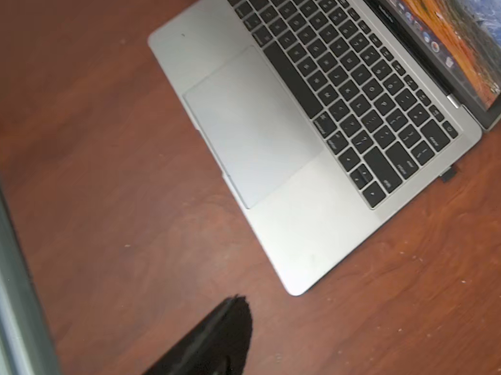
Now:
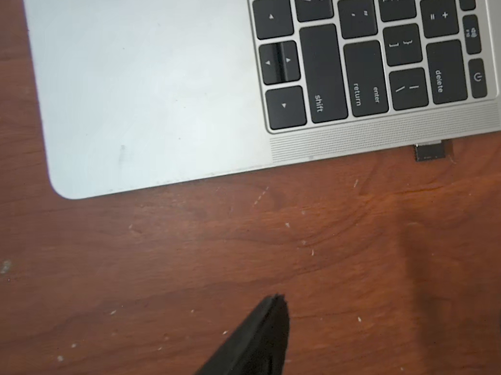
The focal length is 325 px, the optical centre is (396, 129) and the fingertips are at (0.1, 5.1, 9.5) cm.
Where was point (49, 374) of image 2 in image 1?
out of view
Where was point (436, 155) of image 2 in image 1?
[452, 175]
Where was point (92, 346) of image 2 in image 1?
out of view
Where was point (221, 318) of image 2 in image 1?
[394, 322]
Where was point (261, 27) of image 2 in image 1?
[346, 166]
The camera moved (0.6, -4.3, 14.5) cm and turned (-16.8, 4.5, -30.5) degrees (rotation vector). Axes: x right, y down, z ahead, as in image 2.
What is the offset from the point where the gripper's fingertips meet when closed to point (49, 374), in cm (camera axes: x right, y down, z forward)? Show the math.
Match in image 1: out of view, so can't triangulate
Depth ≈ 15.6 cm
Right of the camera ≈ -16.7 cm
Down from the camera ≈ 11.0 cm
Offset = (right, down, depth) − fingertips = (-16.7, 11.0, 15.6) − (0.1, 5.1, 9.5) = (-16.8, 5.9, 6.1) cm
If I closed now, would that point be between the fingertips? no
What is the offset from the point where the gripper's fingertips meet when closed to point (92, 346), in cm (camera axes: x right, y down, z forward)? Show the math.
Match in image 1: out of view, so can't triangulate
Depth ≈ 15.7 cm
Right of the camera ≈ -14.7 cm
Down from the camera ≈ 9.8 cm
Offset = (right, down, depth) − fingertips = (-14.7, 9.8, 15.7) − (0.1, 5.1, 9.5) = (-14.8, 4.7, 6.2) cm
If I closed now, would that point be between the fingertips? no
